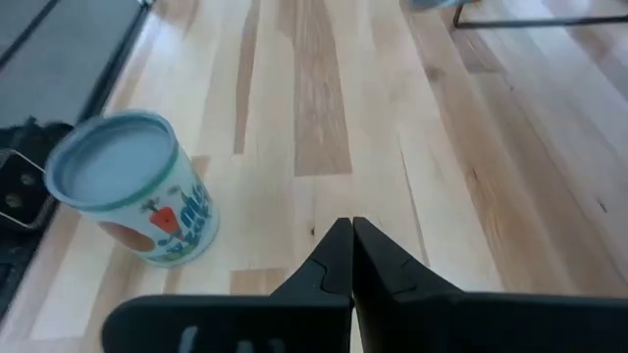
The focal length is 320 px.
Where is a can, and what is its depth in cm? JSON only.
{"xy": [121, 176], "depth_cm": 16.8}
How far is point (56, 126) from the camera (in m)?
0.276
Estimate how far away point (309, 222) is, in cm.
23.5
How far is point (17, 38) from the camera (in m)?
0.390
